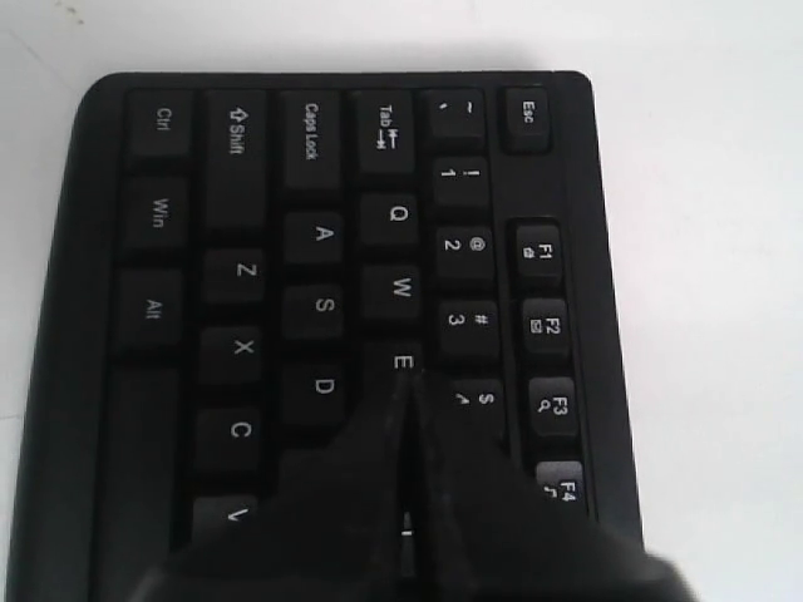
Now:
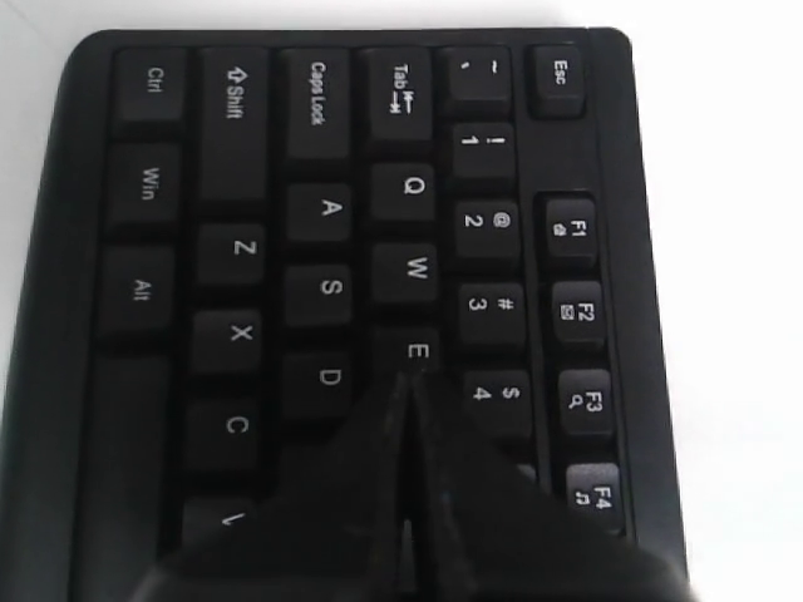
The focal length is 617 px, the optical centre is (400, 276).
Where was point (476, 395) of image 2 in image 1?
[455, 401]
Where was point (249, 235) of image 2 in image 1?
[250, 258]
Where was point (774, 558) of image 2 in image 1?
[726, 547]
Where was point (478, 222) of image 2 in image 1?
[456, 246]
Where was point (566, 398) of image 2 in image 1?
[535, 403]
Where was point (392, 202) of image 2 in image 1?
[378, 228]
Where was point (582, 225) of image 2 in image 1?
[549, 248]
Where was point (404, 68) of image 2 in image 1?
[389, 108]
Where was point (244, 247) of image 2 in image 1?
[245, 270]
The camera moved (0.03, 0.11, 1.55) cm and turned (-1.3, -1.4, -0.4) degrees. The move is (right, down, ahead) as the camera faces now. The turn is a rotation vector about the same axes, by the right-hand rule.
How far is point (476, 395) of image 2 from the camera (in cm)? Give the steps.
Same point in image 1: (455, 401)
Lens distortion: small
With the camera's turn undone = (455, 401) rotated by (1.3, 1.4, 0.4) degrees = (469, 387)
Parallax in y = 387 - 395 = -8 px, too small to triangulate
Depth ~ 12.9 cm
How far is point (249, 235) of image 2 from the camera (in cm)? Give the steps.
Same point in image 1: (250, 258)
Lens distortion: small
With the camera's turn undone = (250, 258) rotated by (1.3, 1.4, 0.4) degrees = (266, 243)
Parallax in x = 266 - 249 = 17 px
Pixels from centre = 266 - 400 = -134 px
Depth = (focal length * move right - pixels from centre * move ahead) / parallax = (617 * 0.03 - (-134) * 1.55) / 17 = (18.51 - (-207.7)) / 17 = 226.21 / 17 = 13.3 cm
